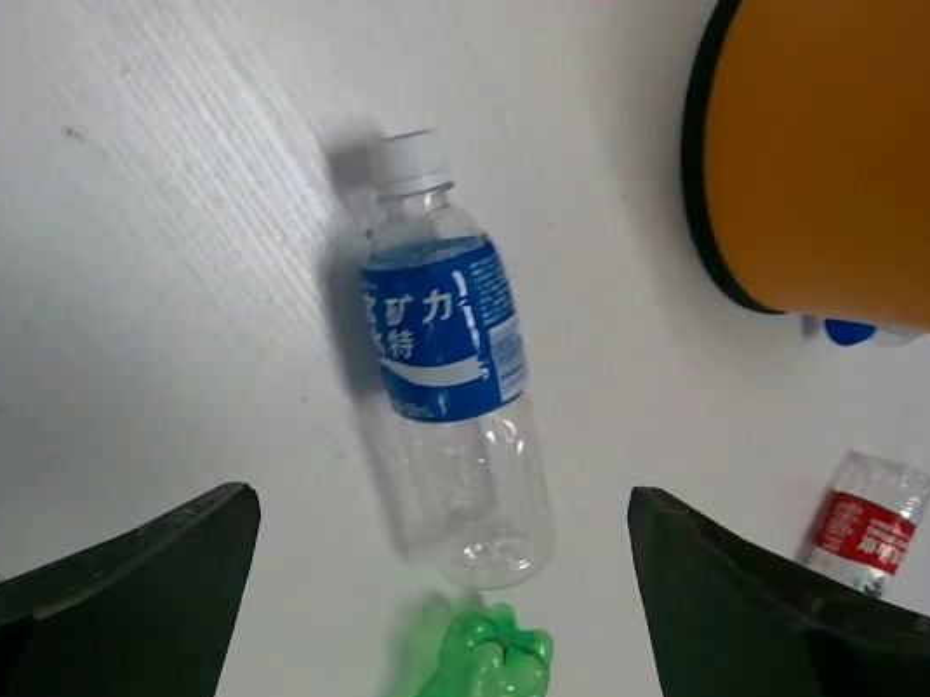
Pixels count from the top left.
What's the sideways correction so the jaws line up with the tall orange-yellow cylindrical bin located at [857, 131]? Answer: To be in line with the tall orange-yellow cylindrical bin located at [857, 131], the fingertips should slide 183 mm to the right.
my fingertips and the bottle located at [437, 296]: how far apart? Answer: From the fingertips, the distance to the bottle located at [437, 296] comes to 137 mm.
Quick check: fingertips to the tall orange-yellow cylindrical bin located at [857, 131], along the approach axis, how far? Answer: For the fingertips to be even with the tall orange-yellow cylindrical bin located at [857, 131], the arm must advance 219 mm.
